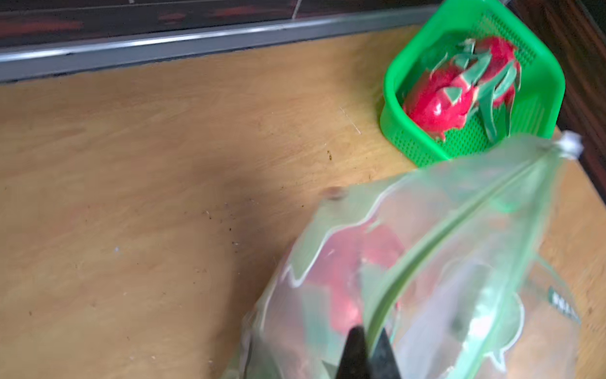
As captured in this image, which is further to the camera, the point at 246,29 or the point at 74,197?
the point at 246,29

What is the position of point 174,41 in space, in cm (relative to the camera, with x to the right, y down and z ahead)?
(-16.6, -18.6, 45.5)

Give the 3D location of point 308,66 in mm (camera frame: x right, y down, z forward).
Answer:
(12, -179, 498)

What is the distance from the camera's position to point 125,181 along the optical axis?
1.293 feet

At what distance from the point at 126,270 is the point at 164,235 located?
4.4cm

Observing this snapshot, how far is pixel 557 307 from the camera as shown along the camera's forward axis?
0.377 metres

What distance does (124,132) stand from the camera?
409 millimetres

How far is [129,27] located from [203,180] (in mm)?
197

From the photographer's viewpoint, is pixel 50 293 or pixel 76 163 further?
pixel 76 163

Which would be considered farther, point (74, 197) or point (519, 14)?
point (519, 14)

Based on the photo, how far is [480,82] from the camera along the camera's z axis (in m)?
0.465

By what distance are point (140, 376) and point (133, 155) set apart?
0.681ft

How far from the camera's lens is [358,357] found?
83 mm

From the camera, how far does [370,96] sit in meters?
0.512

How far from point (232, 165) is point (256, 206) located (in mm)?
57

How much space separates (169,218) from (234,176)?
0.267 feet

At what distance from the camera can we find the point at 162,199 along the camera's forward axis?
398mm

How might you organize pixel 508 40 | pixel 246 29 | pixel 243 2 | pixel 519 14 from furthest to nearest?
pixel 519 14 → pixel 508 40 → pixel 246 29 → pixel 243 2

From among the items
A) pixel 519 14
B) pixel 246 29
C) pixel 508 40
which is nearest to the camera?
pixel 246 29

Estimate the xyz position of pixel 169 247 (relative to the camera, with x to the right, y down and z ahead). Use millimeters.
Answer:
(-137, 55, 386)

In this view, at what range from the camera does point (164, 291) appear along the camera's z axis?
374 mm

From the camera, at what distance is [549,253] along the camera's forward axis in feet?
1.690

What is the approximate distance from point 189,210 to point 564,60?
0.749m
